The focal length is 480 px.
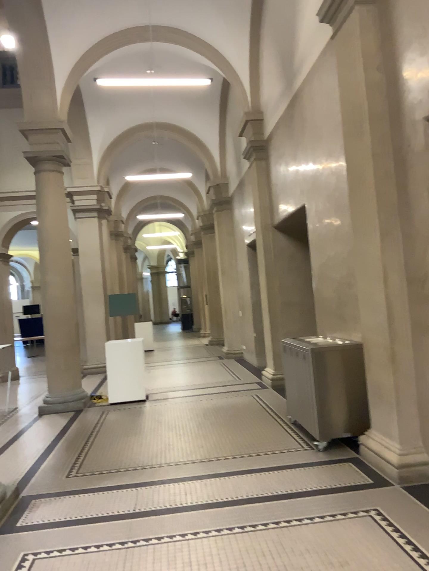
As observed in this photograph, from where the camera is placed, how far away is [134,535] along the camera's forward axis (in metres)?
3.24

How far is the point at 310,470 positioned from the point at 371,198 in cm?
241

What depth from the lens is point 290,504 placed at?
3529mm

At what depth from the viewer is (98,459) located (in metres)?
4.74

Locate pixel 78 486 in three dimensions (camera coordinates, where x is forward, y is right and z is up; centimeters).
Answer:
(415, -118, -181)

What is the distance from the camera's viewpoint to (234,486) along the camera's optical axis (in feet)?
13.0

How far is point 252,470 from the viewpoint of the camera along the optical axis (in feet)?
14.0

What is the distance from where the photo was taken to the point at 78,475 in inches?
173

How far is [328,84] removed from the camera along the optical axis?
495cm

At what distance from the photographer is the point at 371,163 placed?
3980mm

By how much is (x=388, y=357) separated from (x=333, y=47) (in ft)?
9.56

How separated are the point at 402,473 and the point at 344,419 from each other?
2.73 feet

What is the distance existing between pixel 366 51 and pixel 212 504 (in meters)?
3.85

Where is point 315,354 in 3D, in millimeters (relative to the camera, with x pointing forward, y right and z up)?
(4773, 1016, -756)

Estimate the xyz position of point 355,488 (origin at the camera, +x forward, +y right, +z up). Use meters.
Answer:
(3.70, 1.10, -1.63)

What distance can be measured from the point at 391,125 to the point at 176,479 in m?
3.48

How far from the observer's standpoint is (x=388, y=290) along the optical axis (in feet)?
12.9
